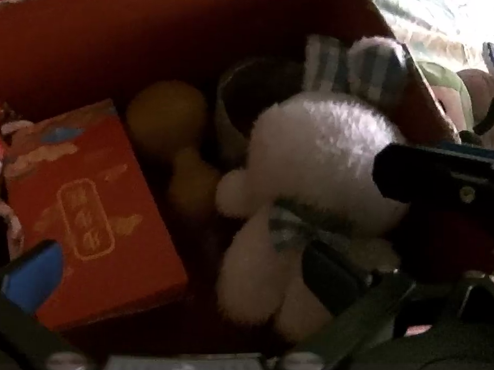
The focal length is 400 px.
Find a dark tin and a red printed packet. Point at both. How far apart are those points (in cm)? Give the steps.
Dark tin: pixel (245, 102), depth: about 24.9 cm
Red printed packet: pixel (93, 210), depth: about 21.3 cm
Offset in the image plane: about 10.7 cm
Depth offset = 24.9 - 21.3 = 3.6 cm
Total distance = sqrt(offset in the image plane^2 + depth offset^2) = sqrt(10.7^2 + 3.6^2) = 11.3 cm
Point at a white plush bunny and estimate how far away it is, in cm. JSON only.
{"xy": [309, 162], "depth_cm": 15.3}
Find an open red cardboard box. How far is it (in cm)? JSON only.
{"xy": [66, 48], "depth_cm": 22.6}
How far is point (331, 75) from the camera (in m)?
0.208
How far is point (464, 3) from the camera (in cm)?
41.5
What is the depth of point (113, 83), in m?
0.255
